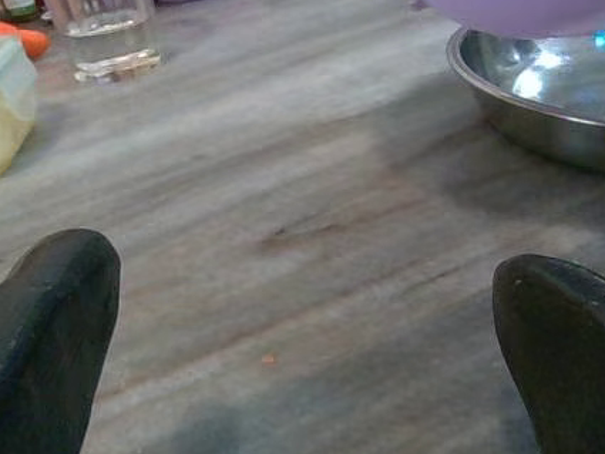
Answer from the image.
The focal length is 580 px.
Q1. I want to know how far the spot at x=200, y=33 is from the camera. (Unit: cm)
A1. 41.3 centimeters.

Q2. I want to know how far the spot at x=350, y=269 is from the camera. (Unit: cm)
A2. 17.5 centimeters.

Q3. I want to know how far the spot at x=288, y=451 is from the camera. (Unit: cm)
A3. 12.6 centimeters.

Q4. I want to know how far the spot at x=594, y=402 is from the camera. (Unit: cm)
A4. 7.4 centimeters.

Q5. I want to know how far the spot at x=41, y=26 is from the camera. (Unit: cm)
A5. 48.9 centimeters.

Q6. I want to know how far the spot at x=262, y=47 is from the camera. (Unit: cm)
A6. 36.6 centimeters.

